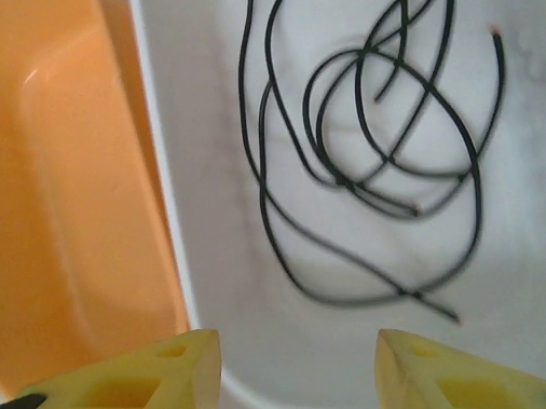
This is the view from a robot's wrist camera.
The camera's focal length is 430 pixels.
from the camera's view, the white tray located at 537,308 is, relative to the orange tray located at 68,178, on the right.
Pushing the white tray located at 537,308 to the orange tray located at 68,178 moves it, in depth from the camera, farther
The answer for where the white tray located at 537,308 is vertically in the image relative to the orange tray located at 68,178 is down.
